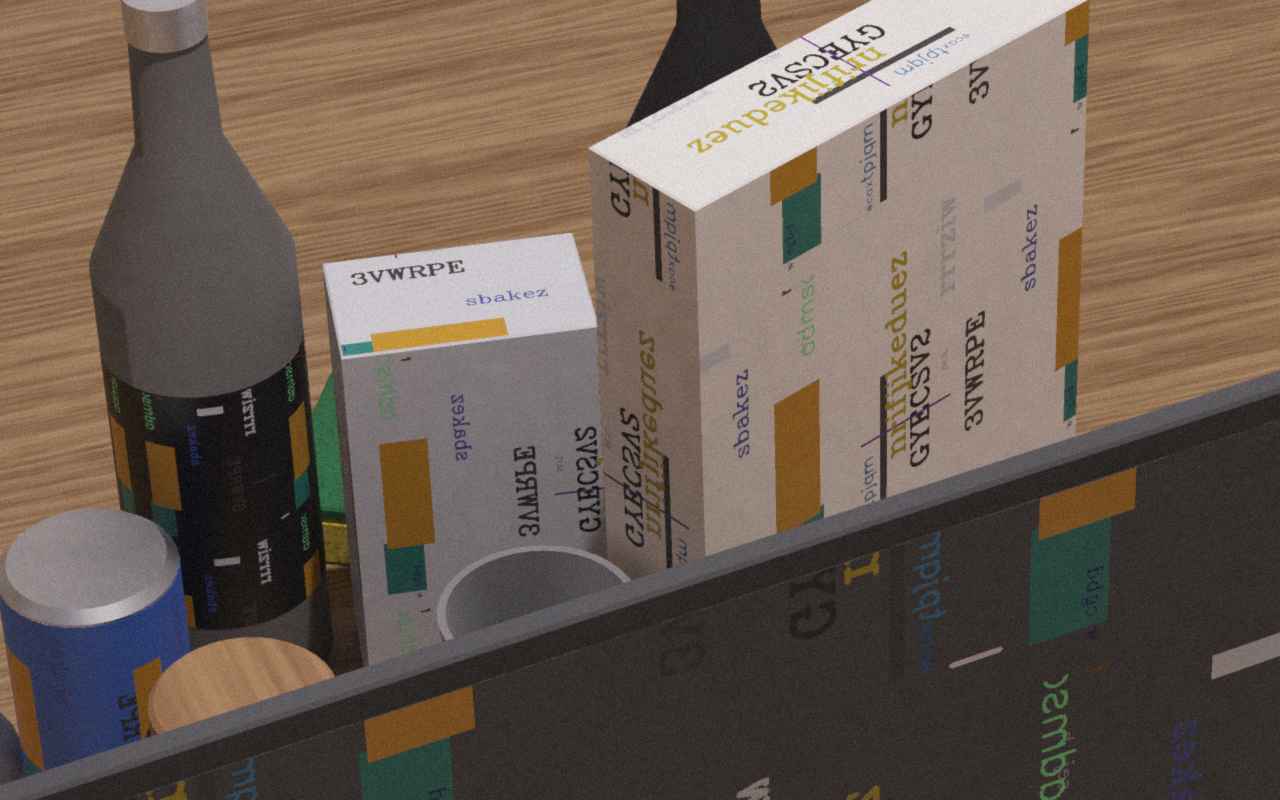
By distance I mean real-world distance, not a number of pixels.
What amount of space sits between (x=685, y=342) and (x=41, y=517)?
15.71 inches

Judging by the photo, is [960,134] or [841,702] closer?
[841,702]

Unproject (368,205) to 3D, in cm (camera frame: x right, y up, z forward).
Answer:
(-12.2, 8.7, 197.9)

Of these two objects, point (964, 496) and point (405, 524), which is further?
point (405, 524)

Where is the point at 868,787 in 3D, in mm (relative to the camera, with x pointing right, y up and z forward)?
(57, -96, 1097)

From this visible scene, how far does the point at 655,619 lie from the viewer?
1.035 metres

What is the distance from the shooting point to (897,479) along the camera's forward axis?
1.619 metres

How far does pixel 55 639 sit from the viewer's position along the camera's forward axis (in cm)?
156.8

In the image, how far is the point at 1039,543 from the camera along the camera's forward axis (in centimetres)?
107.7

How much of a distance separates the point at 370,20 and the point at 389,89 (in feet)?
0.205

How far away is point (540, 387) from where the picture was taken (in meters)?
1.616

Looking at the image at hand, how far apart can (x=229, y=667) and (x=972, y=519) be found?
0.524 meters

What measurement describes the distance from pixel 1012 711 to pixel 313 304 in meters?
0.855

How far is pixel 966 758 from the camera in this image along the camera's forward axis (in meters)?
1.108

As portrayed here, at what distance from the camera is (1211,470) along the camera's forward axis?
42.91 inches

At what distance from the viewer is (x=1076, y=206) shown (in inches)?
63.82

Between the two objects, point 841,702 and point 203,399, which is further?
point 203,399
